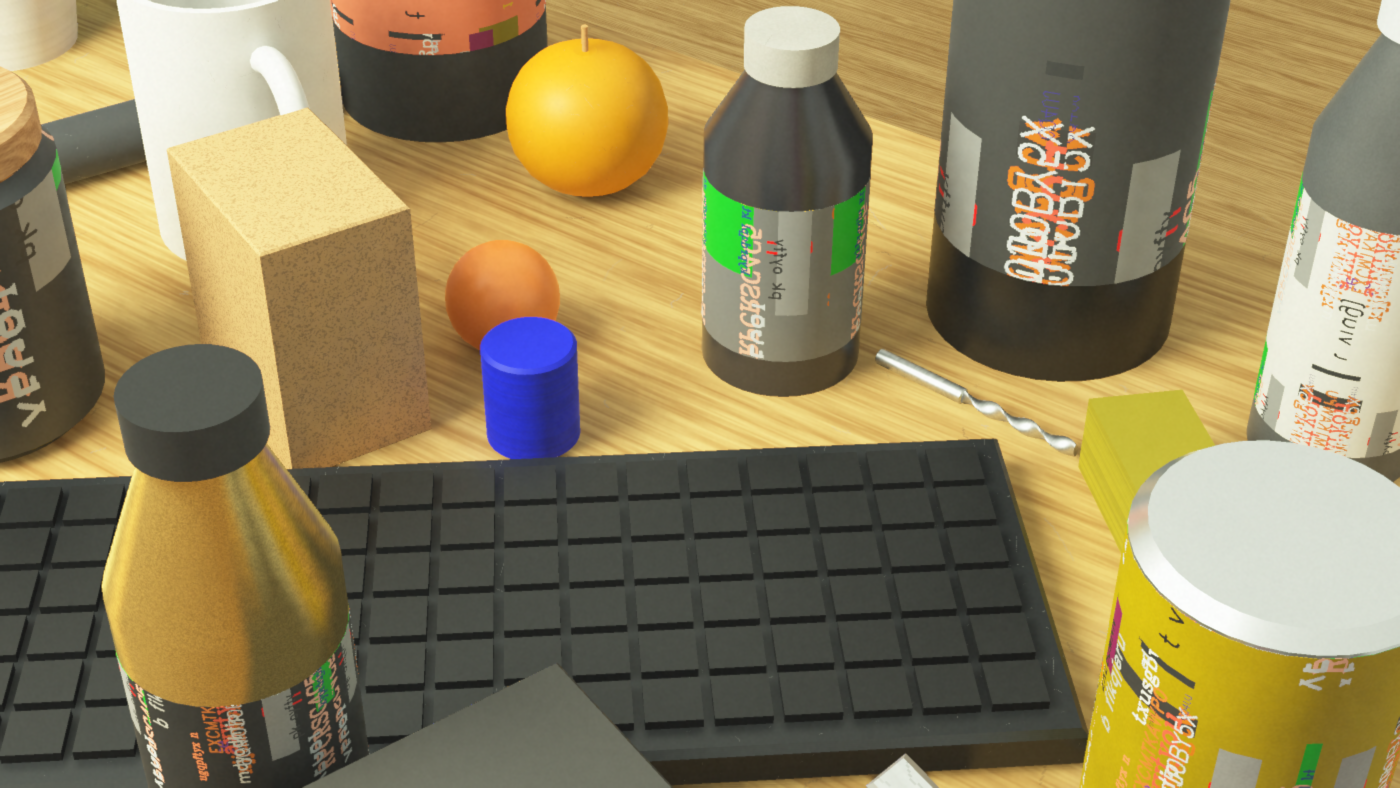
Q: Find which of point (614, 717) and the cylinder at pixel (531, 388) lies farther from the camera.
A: the cylinder at pixel (531, 388)
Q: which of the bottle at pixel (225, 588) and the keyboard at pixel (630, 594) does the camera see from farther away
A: the keyboard
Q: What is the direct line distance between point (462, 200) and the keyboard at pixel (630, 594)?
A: around 9.8 inches
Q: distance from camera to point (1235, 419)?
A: around 26.5 inches
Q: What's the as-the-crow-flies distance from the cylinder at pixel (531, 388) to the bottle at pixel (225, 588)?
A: around 8.8 inches
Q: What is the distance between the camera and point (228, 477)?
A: around 16.2 inches
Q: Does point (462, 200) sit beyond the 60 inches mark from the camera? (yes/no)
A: no
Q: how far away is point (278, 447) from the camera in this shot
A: around 25.5 inches
